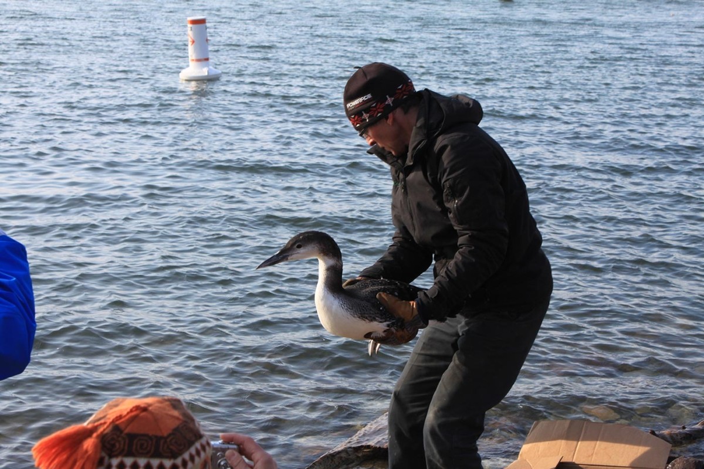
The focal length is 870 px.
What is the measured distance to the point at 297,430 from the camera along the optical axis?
650 centimetres

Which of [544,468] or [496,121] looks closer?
[544,468]

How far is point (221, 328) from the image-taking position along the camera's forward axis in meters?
8.30

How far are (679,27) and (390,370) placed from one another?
104 feet

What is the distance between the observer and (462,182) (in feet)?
12.5

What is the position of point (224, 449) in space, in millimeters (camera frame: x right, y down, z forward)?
(-401, 675, 2725)

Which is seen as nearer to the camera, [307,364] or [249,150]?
[307,364]

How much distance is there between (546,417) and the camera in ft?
21.9

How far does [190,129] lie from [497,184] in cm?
1275

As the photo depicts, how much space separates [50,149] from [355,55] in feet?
38.3

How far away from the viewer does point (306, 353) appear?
25.7 feet

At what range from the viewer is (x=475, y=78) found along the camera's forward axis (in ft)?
70.1

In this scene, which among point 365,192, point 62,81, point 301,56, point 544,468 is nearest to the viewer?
point 544,468

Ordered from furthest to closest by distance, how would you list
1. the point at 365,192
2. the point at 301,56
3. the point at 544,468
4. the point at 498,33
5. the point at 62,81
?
the point at 498,33 > the point at 301,56 > the point at 62,81 > the point at 365,192 > the point at 544,468

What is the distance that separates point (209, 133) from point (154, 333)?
27.0ft

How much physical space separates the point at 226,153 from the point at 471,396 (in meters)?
10.8

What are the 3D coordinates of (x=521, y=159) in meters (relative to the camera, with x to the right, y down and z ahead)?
(2.85, -1.27, 14.62)

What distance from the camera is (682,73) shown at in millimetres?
23312

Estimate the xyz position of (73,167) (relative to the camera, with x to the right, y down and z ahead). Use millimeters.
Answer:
(-4212, -1016, 13125)

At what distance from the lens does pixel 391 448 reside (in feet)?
15.0

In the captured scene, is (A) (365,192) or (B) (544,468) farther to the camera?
(A) (365,192)

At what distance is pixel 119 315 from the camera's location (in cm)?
843

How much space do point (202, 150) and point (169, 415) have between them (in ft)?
41.8
